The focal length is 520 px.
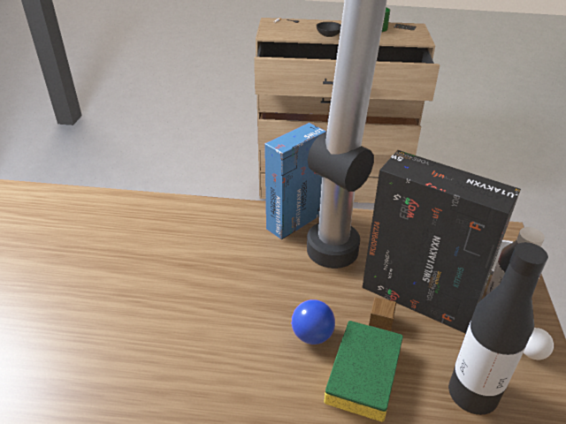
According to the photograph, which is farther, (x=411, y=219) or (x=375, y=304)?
(x=375, y=304)

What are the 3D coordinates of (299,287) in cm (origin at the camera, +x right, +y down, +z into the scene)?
(2.4, 11.0, 76.2)

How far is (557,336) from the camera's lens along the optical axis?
693 mm

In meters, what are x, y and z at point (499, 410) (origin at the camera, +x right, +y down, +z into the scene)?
(0.256, 0.234, 0.609)

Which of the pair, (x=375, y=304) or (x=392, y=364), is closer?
(x=392, y=364)

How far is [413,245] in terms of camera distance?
0.66 m

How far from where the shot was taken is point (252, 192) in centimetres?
251.3

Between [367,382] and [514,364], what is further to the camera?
[367,382]

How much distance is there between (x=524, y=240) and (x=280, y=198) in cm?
34.5

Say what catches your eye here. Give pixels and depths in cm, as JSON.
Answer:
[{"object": "bottle", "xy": [498, 334], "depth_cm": 52.0}, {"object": "box", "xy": [435, 237], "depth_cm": 63.8}, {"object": "sponge", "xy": [363, 370], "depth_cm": 61.9}]

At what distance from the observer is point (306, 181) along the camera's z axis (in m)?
0.81

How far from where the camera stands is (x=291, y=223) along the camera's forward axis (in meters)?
0.84

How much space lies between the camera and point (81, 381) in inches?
25.18

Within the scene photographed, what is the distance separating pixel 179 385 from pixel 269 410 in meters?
0.11

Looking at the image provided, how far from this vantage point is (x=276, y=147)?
0.75 meters

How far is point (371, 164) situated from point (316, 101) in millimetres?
1470

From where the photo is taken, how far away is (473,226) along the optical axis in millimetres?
600
